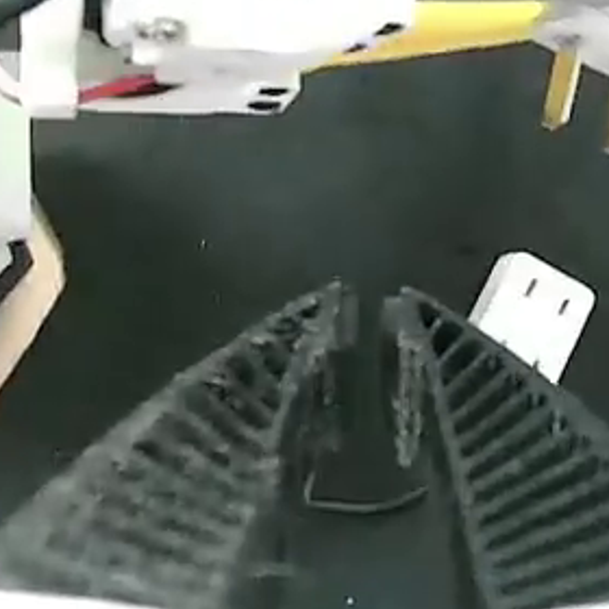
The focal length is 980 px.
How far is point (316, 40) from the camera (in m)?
0.133
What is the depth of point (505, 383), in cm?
11.1
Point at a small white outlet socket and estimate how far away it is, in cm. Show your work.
Location: (531, 312)
Edge pixels: (484, 284), (580, 339)
Apparent span = √((580 - 484)² + (339 - 284)²) = 111 px
Actual span ≈ 3.6 cm
Depth = focal length · actual span / apparent span = 980 · 3.6 / 111 = 31.8 cm
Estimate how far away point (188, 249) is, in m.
0.308
